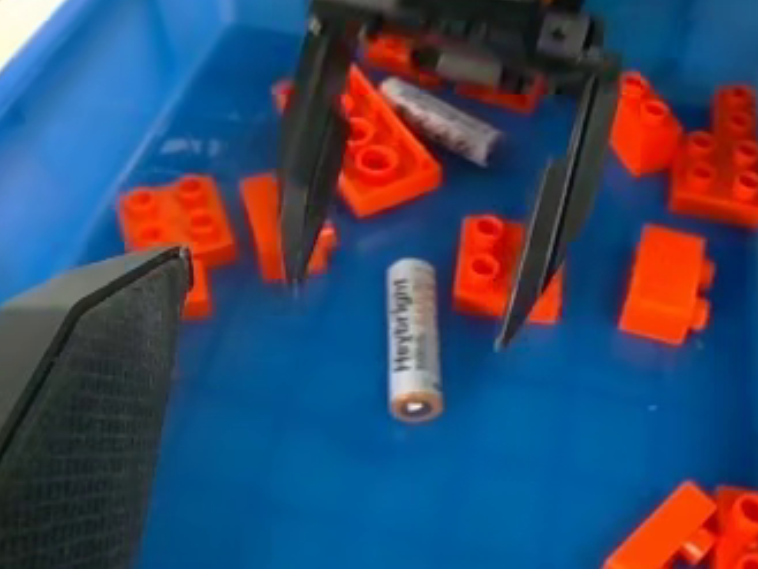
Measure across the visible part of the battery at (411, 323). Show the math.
Physical span: about 4.7 cm
Edge pixels: (408, 258), (416, 422)
Span in the image = sqrt((416 - 408)^2 + (422 - 258)^2) = 164 px
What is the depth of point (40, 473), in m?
0.07
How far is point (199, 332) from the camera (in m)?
0.26
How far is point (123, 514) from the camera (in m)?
0.08
